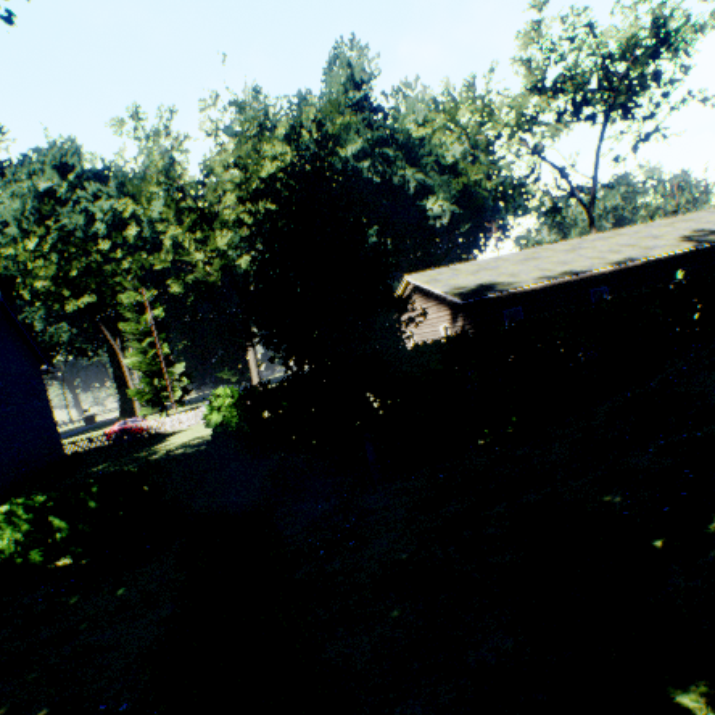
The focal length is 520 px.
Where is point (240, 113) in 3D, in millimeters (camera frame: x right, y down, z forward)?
(-15037, -30429, 66760)

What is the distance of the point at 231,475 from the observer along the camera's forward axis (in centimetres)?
1016

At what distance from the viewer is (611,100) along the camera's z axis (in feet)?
136

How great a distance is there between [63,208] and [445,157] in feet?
161

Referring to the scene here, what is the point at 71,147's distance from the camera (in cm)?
6146

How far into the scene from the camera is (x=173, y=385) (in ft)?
191

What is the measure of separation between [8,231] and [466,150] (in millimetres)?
60828

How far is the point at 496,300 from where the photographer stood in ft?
86.9

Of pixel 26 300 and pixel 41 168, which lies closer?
pixel 41 168

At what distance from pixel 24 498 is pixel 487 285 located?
70.5 ft

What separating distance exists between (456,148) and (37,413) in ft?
195

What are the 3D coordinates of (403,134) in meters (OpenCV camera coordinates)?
(5.98, -30.63, 75.03)

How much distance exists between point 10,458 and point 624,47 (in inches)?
1875

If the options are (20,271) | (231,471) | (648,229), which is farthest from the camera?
(20,271)

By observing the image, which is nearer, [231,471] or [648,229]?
[231,471]

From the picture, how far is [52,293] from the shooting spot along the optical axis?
5775cm

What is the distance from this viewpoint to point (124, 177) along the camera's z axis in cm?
6186

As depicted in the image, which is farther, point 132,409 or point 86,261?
point 132,409

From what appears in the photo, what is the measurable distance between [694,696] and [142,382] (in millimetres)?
64336

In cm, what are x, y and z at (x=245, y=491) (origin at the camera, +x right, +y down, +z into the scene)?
(-202, 242, 890)

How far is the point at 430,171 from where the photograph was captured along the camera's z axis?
246 feet

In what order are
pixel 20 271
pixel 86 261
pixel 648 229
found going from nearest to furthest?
1. pixel 648 229
2. pixel 86 261
3. pixel 20 271

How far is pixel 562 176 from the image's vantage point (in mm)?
45845
